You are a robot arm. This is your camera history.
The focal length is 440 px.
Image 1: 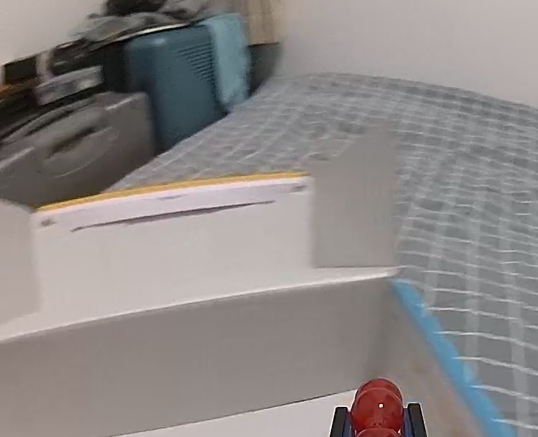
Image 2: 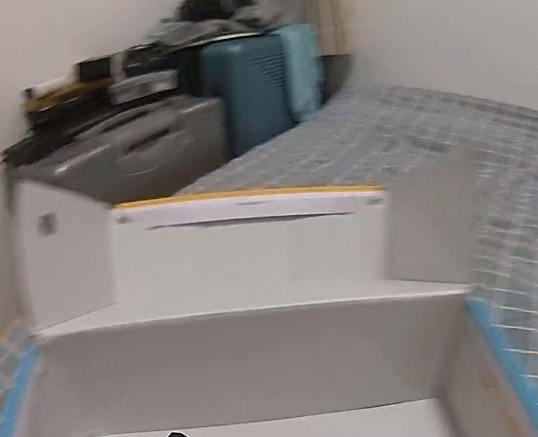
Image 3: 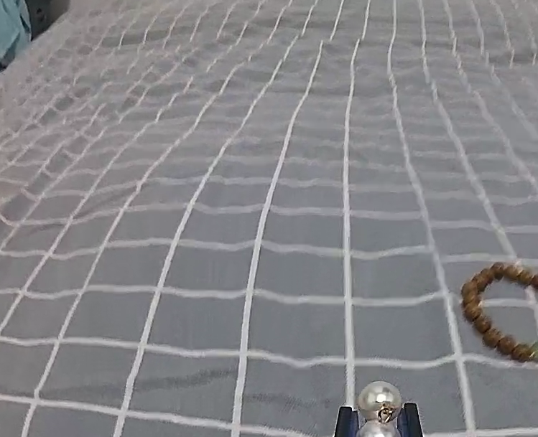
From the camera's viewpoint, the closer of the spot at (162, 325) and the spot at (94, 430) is the spot at (94, 430).
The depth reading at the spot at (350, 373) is seven inches.
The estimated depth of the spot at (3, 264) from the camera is eleven inches.
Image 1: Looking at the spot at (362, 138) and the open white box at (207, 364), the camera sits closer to the open white box at (207, 364).
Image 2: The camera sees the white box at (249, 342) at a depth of twelve inches.
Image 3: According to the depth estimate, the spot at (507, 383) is six inches from the camera.
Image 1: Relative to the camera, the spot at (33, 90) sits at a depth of thirty-one inches.
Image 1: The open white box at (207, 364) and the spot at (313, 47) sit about forty-five inches from each other.
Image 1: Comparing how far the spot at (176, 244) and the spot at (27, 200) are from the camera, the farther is the spot at (27, 200).
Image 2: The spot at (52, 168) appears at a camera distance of twenty-seven inches.
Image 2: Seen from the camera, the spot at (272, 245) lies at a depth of twenty-one inches.
